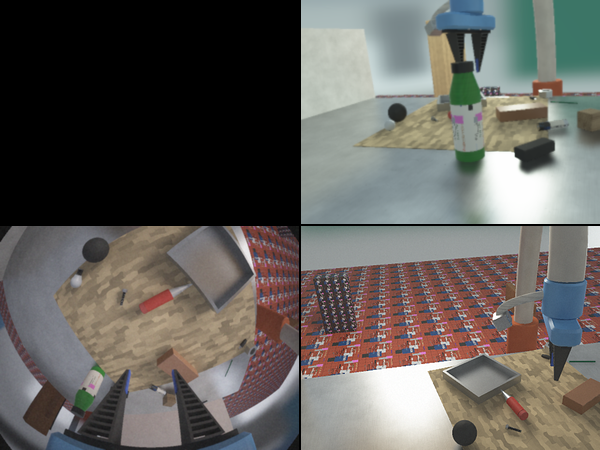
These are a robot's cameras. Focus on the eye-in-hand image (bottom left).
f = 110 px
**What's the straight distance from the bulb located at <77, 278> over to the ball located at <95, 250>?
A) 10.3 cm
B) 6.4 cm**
B) 6.4 cm

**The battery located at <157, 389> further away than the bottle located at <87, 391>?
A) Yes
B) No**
A) Yes

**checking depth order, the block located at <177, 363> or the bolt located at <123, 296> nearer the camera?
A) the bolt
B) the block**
A) the bolt

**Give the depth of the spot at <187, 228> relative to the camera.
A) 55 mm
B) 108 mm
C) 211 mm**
B) 108 mm

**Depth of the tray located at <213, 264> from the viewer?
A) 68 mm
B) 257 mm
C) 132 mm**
C) 132 mm

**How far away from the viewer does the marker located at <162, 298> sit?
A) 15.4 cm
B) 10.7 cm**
A) 15.4 cm

